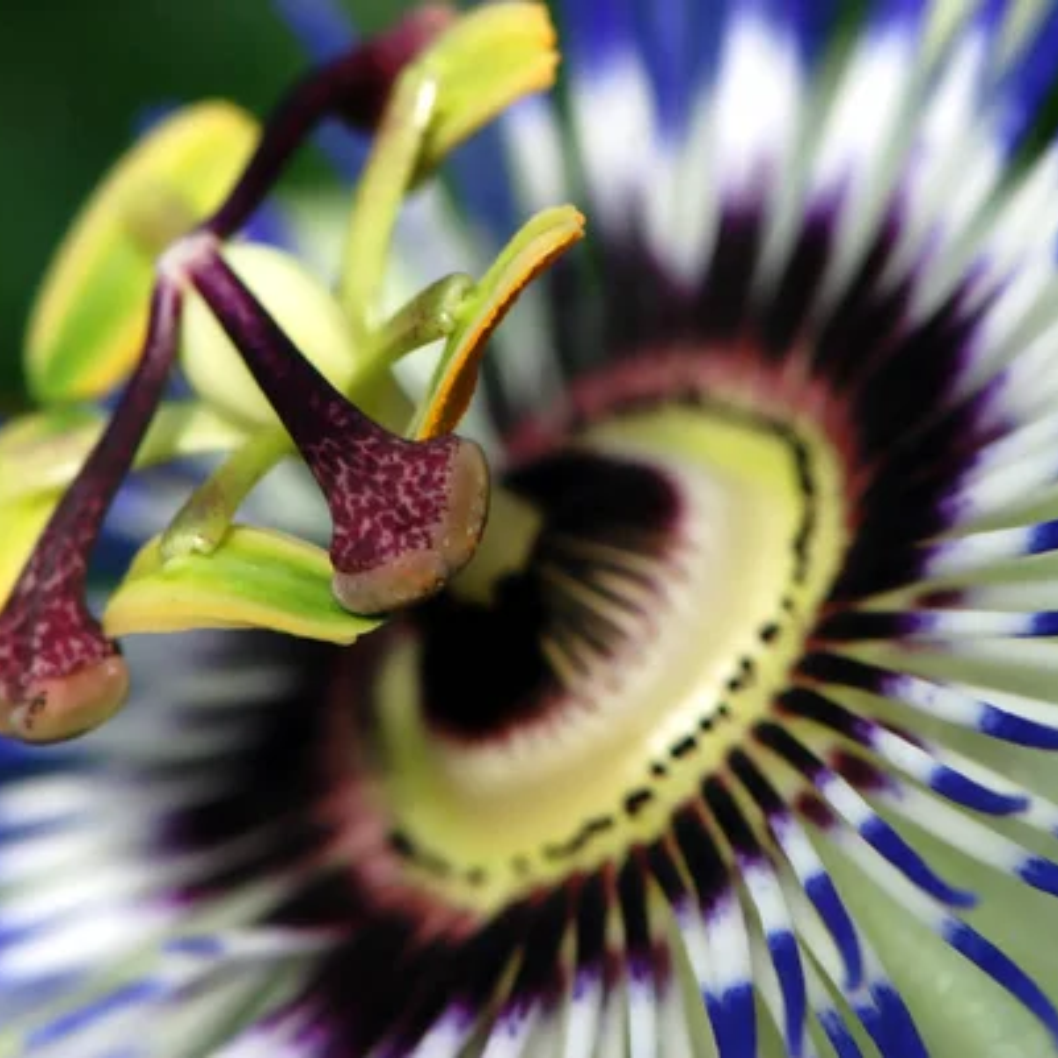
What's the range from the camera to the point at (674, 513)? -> 10.6 centimeters.
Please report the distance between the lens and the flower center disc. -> 10.3 centimeters.
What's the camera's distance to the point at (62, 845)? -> 11.0 centimeters.
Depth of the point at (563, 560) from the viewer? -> 10.5 centimeters.
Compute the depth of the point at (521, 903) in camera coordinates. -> 10.1 centimeters.
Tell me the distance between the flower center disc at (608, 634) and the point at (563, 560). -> 0.3 centimeters.
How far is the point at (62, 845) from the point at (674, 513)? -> 2.2 centimeters.
